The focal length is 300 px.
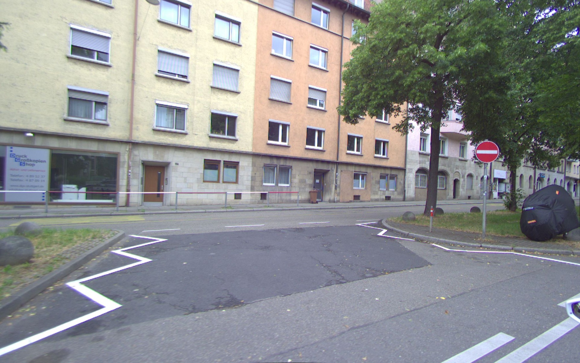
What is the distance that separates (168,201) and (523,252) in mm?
15937

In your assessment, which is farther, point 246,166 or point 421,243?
point 246,166

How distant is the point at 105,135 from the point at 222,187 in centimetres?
670

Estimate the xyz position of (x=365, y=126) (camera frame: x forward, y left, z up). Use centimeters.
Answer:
(2482, -613, 455)

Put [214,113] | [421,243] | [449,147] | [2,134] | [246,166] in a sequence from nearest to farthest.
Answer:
[421,243]
[2,134]
[246,166]
[214,113]
[449,147]

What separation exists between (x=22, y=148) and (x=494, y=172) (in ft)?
145

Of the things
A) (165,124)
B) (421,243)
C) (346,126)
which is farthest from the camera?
(346,126)

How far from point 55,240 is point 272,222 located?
6282 millimetres

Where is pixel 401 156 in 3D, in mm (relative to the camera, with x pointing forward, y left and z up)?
(27166, -9943, 2341)

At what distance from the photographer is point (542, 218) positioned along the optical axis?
7765mm

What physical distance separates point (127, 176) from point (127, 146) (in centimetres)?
149

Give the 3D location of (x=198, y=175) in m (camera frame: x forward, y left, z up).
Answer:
(17.77, 5.62, 0.45)

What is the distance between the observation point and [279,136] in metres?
20.8

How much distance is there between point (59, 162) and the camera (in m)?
18.1

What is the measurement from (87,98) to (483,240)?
58.5ft

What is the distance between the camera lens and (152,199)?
16986 mm

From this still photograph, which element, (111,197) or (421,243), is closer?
(421,243)

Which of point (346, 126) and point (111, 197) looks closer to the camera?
point (111, 197)

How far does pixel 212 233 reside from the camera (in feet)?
26.7

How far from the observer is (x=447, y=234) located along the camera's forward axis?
8869mm

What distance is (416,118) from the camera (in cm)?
1042

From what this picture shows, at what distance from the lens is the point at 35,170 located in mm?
13828

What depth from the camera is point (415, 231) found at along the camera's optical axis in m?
9.38
